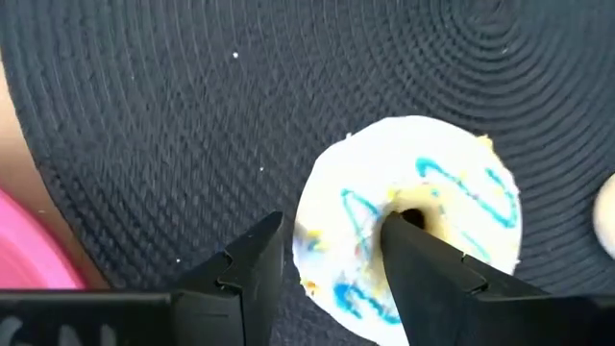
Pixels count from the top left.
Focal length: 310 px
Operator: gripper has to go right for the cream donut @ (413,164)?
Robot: yes
